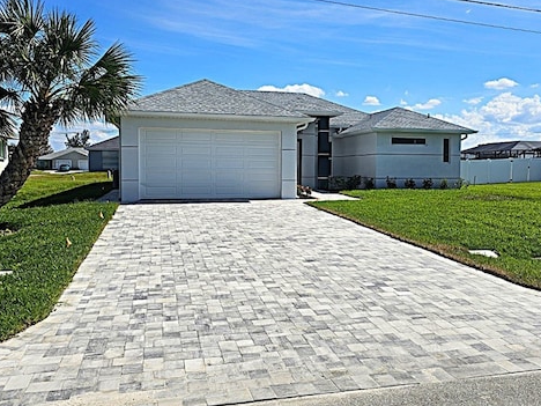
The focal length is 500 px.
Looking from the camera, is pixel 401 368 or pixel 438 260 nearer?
pixel 401 368

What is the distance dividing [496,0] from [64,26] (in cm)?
968

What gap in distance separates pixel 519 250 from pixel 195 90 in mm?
12275

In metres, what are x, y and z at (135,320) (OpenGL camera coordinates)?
(-1.34, -1.17, -5.09)

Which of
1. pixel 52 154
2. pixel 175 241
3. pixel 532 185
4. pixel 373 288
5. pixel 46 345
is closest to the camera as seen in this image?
pixel 46 345

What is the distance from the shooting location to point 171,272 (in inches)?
279

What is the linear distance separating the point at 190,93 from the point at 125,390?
1456cm

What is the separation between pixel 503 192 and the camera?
2021 cm

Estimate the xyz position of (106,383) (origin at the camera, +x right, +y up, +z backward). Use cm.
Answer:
(-118, -130, -372)

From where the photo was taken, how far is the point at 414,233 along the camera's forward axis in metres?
10.2

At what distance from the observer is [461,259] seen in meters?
7.78

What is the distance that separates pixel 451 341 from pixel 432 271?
2.79m

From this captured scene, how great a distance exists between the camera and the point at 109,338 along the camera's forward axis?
4619 mm

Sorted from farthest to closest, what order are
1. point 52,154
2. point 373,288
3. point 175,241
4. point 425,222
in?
point 52,154 > point 425,222 > point 175,241 > point 373,288

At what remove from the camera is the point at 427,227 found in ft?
35.7

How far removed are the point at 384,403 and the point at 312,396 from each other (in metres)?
0.49

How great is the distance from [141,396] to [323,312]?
2.31 m

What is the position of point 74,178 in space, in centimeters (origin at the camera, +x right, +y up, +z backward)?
(-1158, 146, -3011)

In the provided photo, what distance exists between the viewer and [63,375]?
12.7ft

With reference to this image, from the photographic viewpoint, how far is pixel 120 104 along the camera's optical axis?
1052cm

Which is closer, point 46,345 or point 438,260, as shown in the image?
point 46,345

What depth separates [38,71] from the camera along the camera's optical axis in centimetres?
938

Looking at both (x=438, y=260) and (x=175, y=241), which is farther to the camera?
(x=175, y=241)
